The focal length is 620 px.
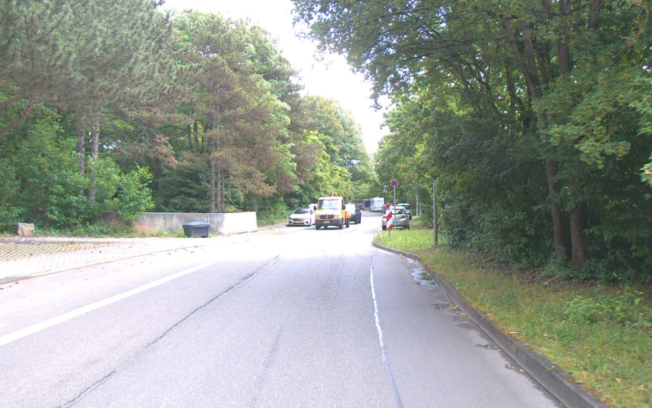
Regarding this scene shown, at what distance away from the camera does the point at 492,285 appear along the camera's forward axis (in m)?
10.1

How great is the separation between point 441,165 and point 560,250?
443cm

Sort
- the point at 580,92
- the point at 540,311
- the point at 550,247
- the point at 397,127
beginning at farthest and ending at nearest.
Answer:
the point at 397,127, the point at 550,247, the point at 580,92, the point at 540,311

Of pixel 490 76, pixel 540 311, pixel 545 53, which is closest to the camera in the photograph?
pixel 540 311

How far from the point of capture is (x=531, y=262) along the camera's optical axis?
12097mm

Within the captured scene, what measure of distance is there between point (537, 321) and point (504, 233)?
662 cm

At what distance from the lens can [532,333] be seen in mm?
6530

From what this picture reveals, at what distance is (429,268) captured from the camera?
14751 mm

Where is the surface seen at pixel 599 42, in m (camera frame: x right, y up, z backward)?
(4.05, 2.27, -9.10)

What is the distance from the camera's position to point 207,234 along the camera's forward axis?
93.9 feet

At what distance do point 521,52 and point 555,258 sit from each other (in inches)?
145

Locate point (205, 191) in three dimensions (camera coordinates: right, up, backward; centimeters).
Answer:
(-794, 79, -4102)

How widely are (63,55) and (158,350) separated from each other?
14.7 m

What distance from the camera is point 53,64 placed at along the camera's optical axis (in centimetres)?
1871

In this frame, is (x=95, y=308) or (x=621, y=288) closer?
(x=621, y=288)

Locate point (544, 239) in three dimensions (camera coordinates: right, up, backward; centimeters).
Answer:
(433, -67, -1213)

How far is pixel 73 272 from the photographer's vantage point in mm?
14627

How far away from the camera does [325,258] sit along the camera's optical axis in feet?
60.4

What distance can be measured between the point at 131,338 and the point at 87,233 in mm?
20772

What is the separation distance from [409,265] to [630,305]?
362 inches

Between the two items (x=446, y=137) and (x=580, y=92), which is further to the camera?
(x=446, y=137)

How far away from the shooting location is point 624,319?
262 inches

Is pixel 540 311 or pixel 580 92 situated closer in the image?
pixel 540 311
